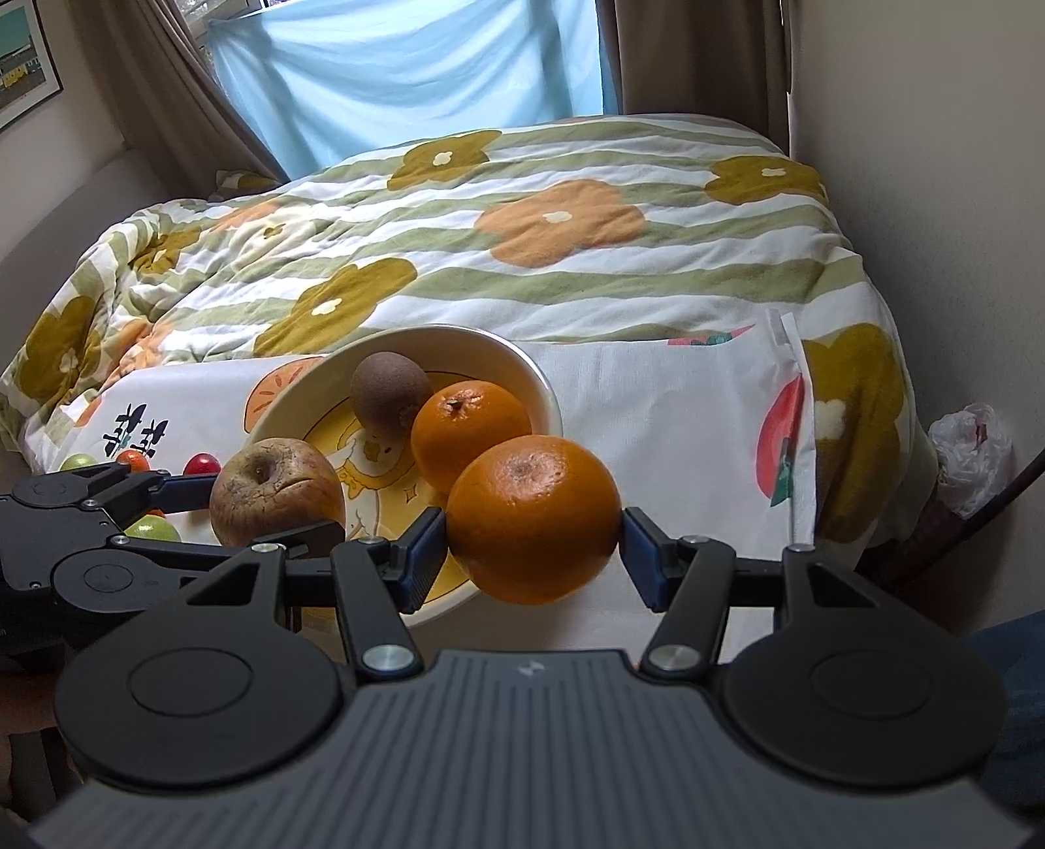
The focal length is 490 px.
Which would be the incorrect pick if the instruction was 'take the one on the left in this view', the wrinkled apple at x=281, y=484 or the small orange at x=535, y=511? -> The small orange.
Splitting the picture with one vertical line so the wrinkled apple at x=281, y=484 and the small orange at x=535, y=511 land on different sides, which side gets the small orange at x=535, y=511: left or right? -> Right.
